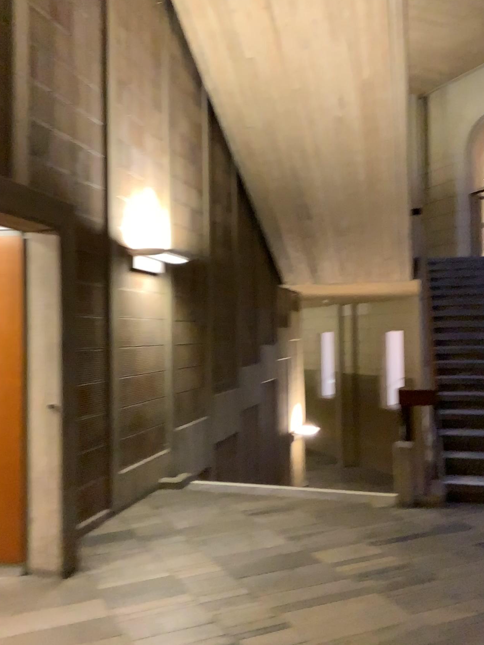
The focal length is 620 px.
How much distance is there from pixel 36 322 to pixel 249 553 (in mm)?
2000

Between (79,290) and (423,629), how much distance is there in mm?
3224

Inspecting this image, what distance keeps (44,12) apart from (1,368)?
2497mm

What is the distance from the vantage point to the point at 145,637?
289 centimetres

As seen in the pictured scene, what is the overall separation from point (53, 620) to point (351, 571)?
1710 millimetres

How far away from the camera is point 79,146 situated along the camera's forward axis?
15.6 ft

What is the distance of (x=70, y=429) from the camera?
15.1 ft

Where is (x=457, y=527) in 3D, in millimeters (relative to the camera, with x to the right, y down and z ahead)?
(1565, 1489, 4519)

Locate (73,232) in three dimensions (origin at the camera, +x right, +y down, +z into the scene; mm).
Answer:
(-1263, -671, 4596)

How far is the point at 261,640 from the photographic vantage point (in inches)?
112

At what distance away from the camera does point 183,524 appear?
465 cm

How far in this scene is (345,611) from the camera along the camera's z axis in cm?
315

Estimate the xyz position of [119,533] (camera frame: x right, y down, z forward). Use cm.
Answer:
(-89, 153, 447)

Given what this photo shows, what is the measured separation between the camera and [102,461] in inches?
195

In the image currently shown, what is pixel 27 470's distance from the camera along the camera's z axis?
3.65 m

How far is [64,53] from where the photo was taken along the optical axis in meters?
4.54
